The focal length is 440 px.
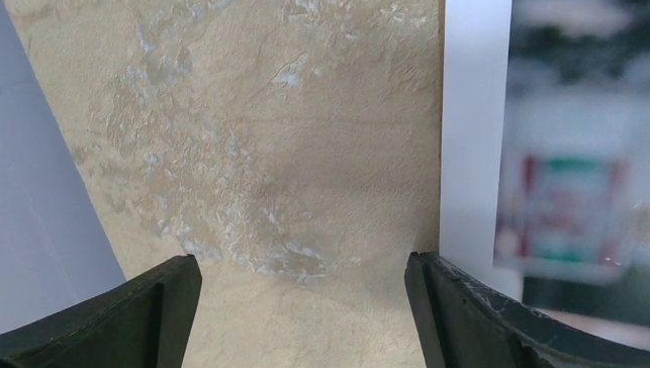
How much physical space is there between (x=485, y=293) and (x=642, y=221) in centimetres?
5.3

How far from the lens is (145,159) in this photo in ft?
0.625

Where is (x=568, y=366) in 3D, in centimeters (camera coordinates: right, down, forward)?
(3.2, 2.4, 5.6)

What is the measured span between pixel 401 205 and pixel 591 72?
6.7 cm

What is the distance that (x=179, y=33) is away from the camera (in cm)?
16.1

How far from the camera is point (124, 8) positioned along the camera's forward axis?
0.167 meters

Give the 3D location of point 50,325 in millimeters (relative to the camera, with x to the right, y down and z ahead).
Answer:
(-53, 27, 84)

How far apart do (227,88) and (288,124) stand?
0.027 metres

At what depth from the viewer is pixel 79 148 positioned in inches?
8.15

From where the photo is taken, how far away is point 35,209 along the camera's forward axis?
238 millimetres

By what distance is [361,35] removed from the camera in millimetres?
133

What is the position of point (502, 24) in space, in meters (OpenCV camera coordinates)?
(0.047, -0.042, 0.114)

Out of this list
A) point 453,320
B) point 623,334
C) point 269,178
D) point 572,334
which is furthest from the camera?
point 269,178

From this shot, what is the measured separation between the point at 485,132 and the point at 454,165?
0.044 ft

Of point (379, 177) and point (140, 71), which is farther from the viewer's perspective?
point (140, 71)

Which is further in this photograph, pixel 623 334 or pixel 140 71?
pixel 140 71

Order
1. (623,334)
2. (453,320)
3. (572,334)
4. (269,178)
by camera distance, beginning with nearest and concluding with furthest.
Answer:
(572,334)
(453,320)
(623,334)
(269,178)

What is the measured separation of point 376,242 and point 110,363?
0.094 m

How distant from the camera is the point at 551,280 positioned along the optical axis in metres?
0.131

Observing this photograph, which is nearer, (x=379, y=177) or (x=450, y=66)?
(x=450, y=66)

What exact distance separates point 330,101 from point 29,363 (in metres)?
0.108

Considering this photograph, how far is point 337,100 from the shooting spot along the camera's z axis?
0.471 ft

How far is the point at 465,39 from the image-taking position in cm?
11.9
